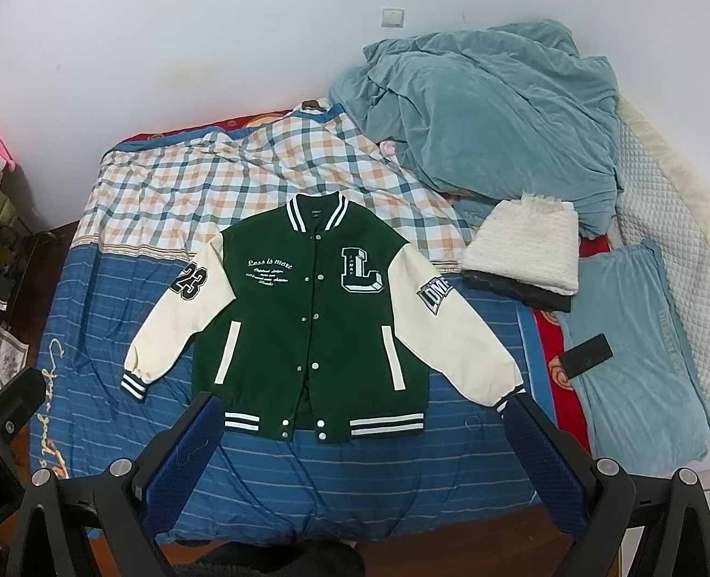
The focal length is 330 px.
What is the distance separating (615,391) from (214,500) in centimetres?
97.6

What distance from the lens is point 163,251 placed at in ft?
2.919

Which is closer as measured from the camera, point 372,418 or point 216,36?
point 372,418

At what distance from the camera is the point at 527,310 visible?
80.4cm

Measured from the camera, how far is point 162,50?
88.8cm

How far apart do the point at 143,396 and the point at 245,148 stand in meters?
0.903

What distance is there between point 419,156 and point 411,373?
628 millimetres

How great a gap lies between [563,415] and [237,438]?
2.492 ft

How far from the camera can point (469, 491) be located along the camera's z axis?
586 millimetres

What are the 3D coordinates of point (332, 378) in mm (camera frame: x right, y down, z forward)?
(-49, 195, 704)

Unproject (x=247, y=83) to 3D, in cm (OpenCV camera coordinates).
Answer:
(-44.1, -83.7, 111.6)

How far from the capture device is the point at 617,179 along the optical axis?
2.484 ft

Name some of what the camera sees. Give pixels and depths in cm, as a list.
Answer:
- teal pillow (638, 360): 62.9 cm
- dark phone (586, 357): 69.7 cm
- green varsity jacket (308, 322): 77.3 cm

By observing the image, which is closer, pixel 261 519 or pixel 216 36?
pixel 261 519

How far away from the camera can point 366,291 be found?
0.823 m

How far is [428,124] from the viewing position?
0.869 m

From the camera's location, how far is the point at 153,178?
1050 millimetres
